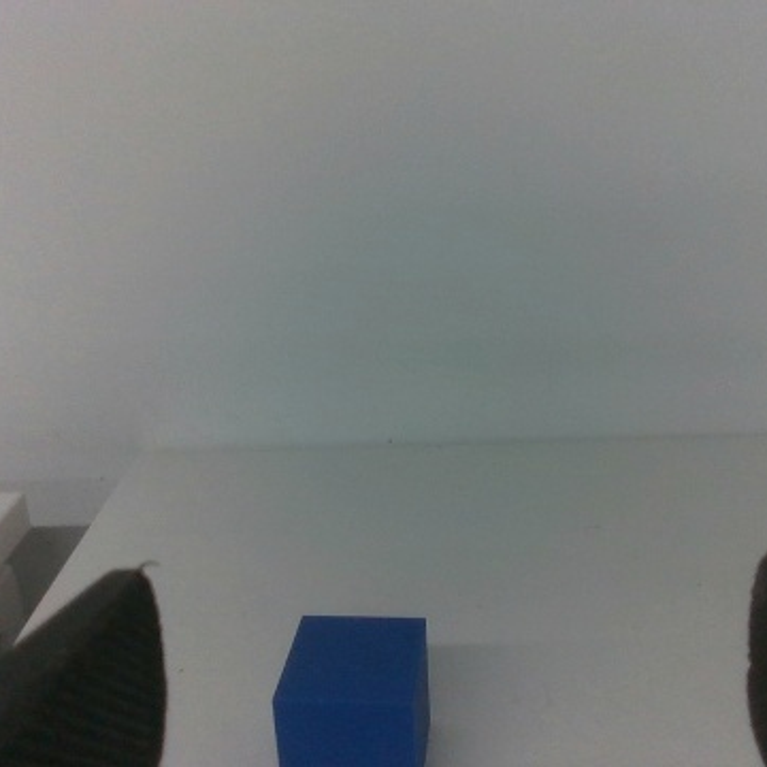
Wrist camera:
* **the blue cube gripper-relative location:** 2.8 centimeters to the left, 14.6 centimeters down and 17.6 centimeters forward
